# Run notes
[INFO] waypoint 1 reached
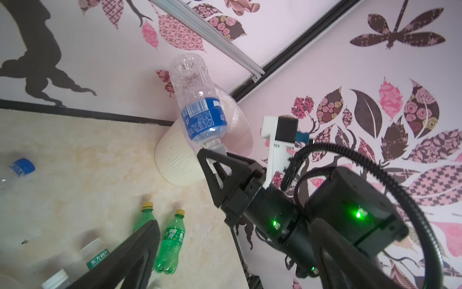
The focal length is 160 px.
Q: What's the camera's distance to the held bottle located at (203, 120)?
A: Around 229 millimetres.
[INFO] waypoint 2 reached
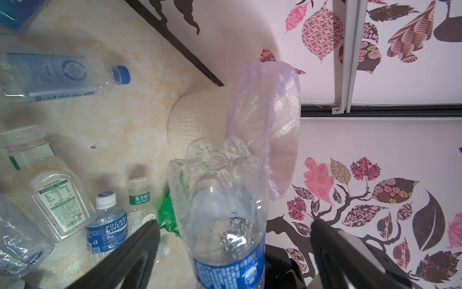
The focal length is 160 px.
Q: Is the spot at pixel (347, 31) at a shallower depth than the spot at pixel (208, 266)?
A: no
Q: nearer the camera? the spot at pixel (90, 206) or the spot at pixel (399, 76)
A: the spot at pixel (90, 206)
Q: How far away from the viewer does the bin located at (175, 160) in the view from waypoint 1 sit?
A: The depth is 533 millimetres.
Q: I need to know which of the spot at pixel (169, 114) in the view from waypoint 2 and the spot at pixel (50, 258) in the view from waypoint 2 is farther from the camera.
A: My answer is the spot at pixel (169, 114) in the view from waypoint 2.
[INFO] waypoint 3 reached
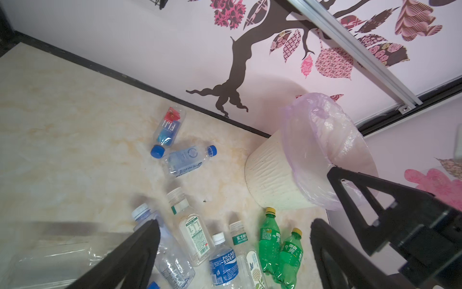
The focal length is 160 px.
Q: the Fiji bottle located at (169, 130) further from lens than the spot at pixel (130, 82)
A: no
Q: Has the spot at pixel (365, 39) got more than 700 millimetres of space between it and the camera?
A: no
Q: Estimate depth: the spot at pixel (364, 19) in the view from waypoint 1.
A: Close to 530 millimetres.
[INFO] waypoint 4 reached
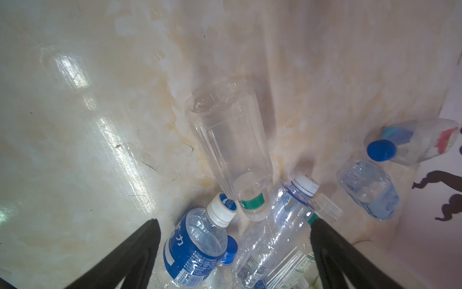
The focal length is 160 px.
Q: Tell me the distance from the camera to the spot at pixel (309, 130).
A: Roughly 231 millimetres from the viewpoint.
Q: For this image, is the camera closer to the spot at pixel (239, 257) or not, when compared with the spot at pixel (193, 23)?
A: no
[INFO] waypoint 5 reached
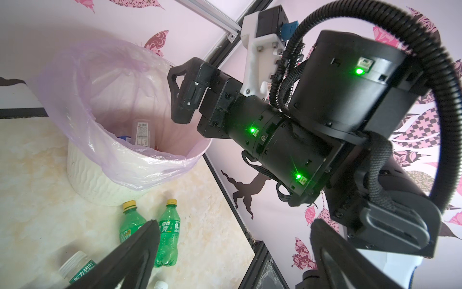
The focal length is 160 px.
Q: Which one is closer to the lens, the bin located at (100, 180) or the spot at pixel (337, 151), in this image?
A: The spot at pixel (337, 151), I think.
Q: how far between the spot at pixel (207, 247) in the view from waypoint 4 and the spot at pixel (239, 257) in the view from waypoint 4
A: Close to 103 millimetres.
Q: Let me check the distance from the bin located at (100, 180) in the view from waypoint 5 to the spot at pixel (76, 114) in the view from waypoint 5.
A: Around 147 millimetres.
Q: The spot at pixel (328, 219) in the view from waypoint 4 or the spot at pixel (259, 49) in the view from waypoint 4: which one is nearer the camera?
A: the spot at pixel (259, 49) in the view from waypoint 4
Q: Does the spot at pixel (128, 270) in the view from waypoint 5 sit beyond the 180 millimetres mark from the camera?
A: no
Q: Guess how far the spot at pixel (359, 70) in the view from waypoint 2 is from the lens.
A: Maybe 470 millimetres.
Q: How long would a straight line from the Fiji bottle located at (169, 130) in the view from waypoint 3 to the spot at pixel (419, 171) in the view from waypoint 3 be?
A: Straight line: 830 millimetres.
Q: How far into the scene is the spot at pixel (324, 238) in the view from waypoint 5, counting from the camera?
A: 81 millimetres or so.
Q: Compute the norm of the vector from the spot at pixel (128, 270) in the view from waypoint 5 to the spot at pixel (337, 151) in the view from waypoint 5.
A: About 140 millimetres apart.
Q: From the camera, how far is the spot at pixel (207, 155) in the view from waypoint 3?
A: 530 millimetres, roughly.
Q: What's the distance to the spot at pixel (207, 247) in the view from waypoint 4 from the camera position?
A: I'd estimate 170 millimetres.
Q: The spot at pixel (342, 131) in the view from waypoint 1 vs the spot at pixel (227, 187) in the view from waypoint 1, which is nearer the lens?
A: The spot at pixel (227, 187) in the view from waypoint 1 sits closer.
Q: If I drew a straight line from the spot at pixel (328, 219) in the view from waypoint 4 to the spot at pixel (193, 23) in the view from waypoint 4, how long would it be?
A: About 304 millimetres.
